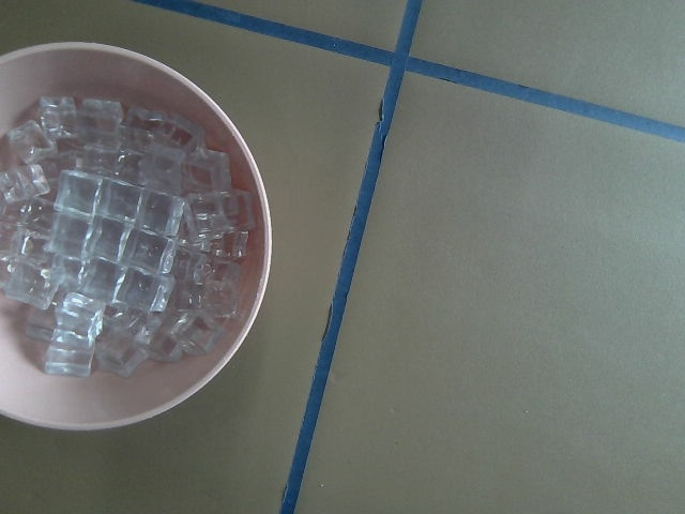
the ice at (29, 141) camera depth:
11.7 inches
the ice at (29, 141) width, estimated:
0.9 inches
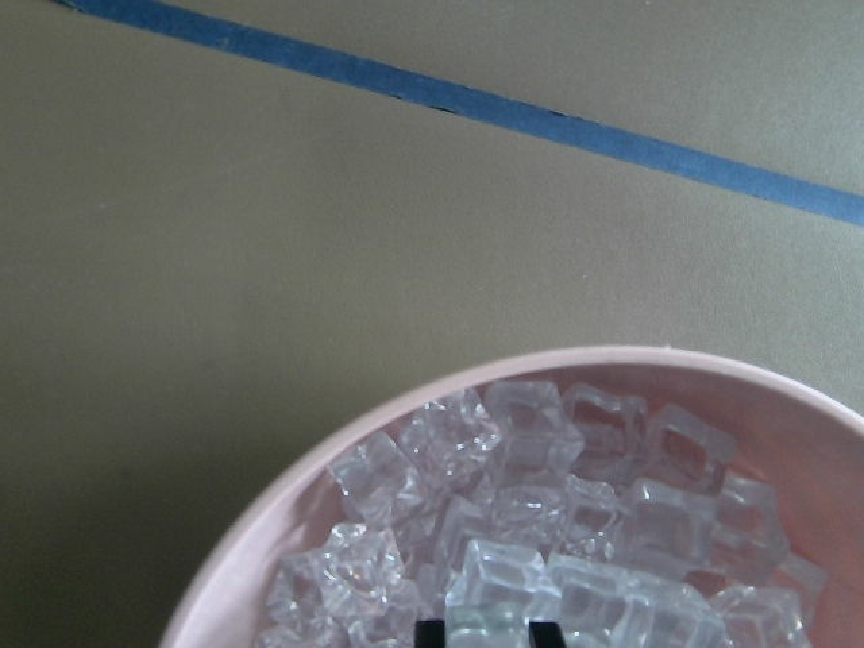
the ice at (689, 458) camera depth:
7.1 inches
